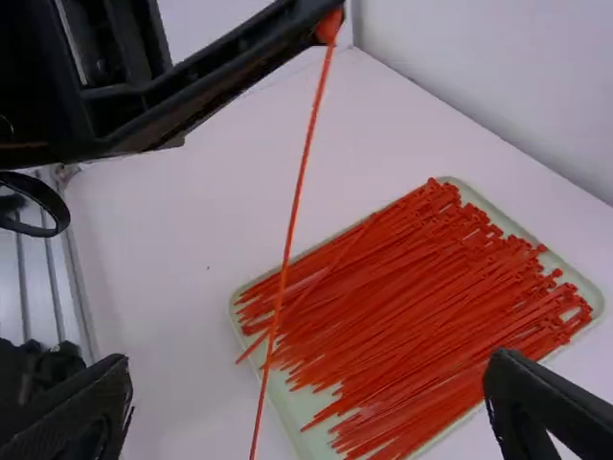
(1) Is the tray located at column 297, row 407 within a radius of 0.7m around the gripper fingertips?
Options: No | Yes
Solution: Yes
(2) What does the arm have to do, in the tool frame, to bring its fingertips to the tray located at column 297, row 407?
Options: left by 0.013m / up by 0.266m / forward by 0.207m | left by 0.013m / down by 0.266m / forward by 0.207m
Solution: left by 0.013m / down by 0.266m / forward by 0.207m
